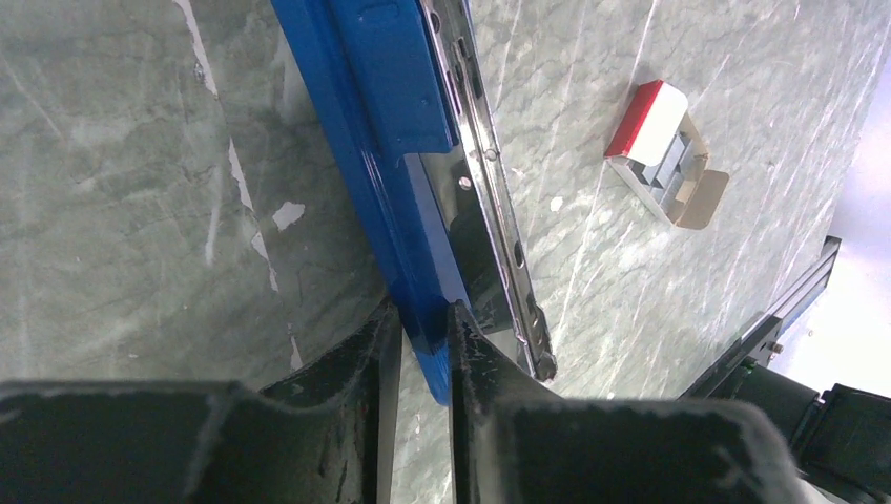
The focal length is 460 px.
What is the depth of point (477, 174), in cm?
12.0
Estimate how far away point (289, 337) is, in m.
0.132
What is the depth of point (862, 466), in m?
0.328
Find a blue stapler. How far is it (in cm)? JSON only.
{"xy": [385, 51], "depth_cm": 9.5}
